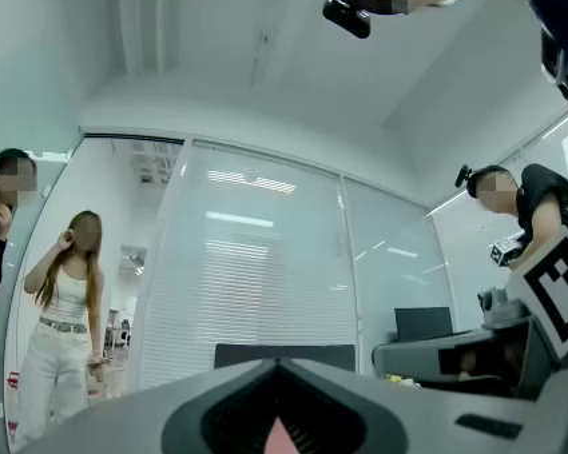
Which lies at a shorter distance from the camera: the mat at pixel (282, 450) or the point at (234, 90)?
(a) the point at (234, 90) (b) the mat at pixel (282, 450)
(b)
Tell me the depth offset from the point at (444, 199) to the point at (377, 112).
(a) 2.51 m (b) 0.25 m (c) 0.54 m (d) 1.17 m
(c)
Where along the depth axis is the point at (400, 191), counting from the camera?
(a) 2.06 m (b) 1.05 m
(a)
What is the depth value of the point at (364, 383)?
(a) 0.07 m (b) 0.03 m (c) 0.13 m (d) 0.02 m
(a)
